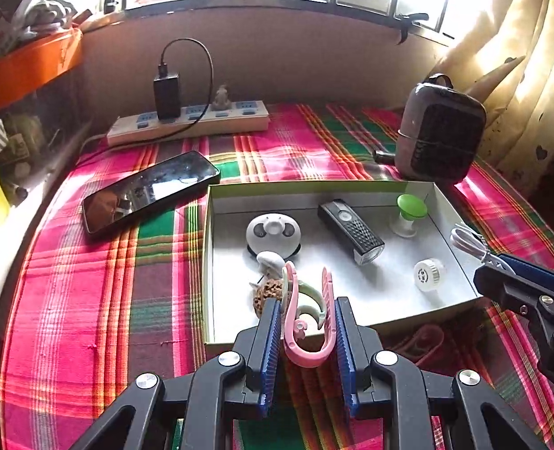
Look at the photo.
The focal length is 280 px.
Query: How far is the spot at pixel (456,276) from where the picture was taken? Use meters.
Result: Approximately 0.221 m.
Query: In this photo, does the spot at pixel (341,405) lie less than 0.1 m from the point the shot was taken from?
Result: No.
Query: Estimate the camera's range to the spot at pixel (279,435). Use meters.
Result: Around 0.132 m.
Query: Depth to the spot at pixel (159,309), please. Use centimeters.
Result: About 19.0 cm from the camera.
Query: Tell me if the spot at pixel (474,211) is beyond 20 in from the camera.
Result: No.
